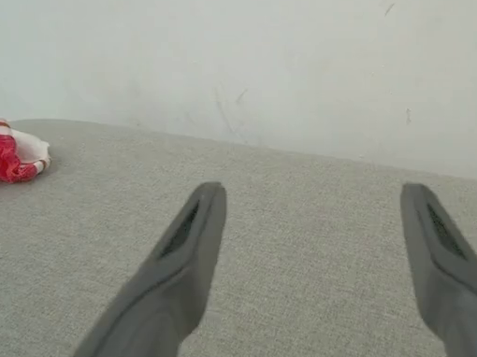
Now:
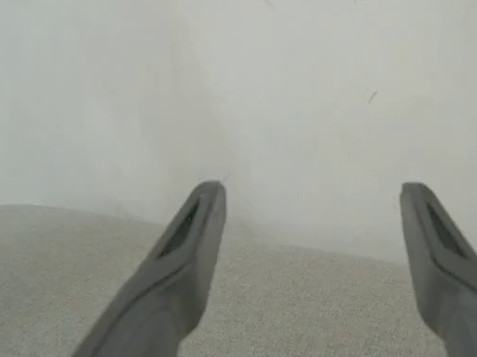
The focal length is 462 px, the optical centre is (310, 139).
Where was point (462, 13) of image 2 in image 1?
out of view
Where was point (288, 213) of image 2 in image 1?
[303, 125]
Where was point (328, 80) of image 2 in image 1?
out of view
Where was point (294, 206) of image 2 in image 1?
[308, 117]
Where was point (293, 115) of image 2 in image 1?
[309, 27]
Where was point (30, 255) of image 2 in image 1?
[64, 157]
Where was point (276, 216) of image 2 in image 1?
[291, 128]
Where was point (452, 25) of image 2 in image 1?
out of view
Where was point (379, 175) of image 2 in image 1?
[392, 86]
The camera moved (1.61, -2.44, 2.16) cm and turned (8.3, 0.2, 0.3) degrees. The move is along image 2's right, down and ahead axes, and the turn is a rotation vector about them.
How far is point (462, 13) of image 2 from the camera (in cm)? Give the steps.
In image 1: out of view, so can't triangulate
Depth by eye ≈ 43.4 cm
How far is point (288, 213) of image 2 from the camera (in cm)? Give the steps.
In image 1: (303, 125)
Lens distortion: small
With the camera's turn undone = (303, 125) rotated by (-8.3, -0.2, -0.3) degrees = (301, 192)
Shift in y = 192 - 213 = -21 px
Pixels from centre = 192 - 139 = 53 px
Depth = (focal length · move down - pixels from centre · move ahead) / shift = (462 · (-2.44) - 53 · 2.16) / (-21) = (-1127.28 - 114.48) / (-21) = -1241.76 / (-21) = 59.1 cm
